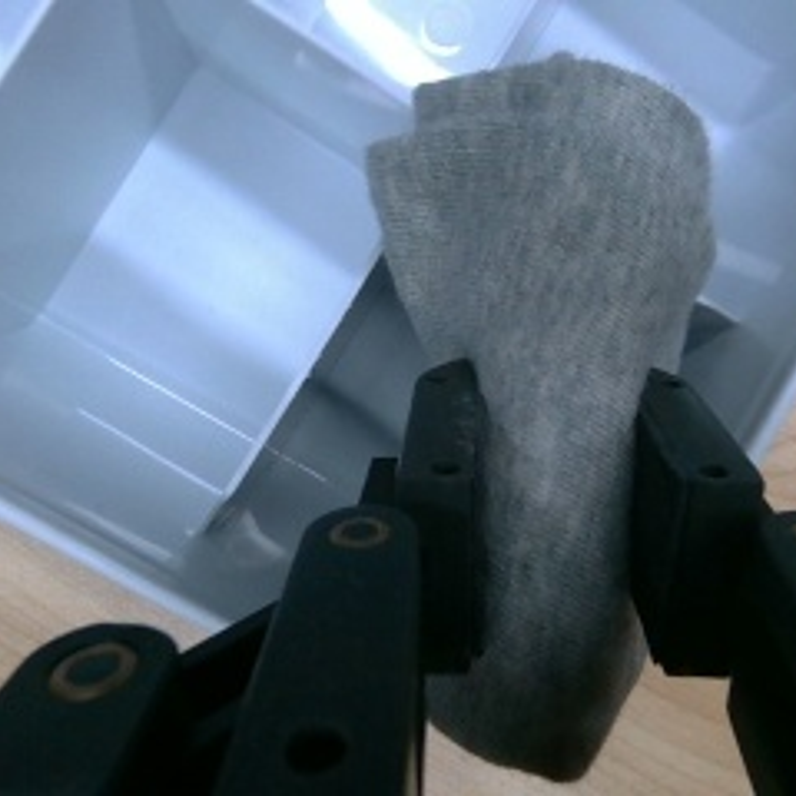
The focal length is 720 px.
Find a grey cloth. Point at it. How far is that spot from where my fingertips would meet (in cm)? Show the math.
Where the fingertips would meet: pixel (543, 439), depth: about 11.2 cm
Grey cloth: pixel (538, 190), depth: about 8.8 cm
Forward = object depth - fingertip depth = 8.8 - 11.2 = -2.4 cm
Right of the fingertips: about -0.2 cm
Down from the fingertips: about -3.2 cm
Distance = sqrt(forward^2 + right^2 + down^2) = sqrt((-2.4)^2 + (-0.2)^2 + (-3.2)^2) = 4.0 cm
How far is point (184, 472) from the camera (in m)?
0.17
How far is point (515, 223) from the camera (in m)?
0.09
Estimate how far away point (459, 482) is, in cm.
7.4
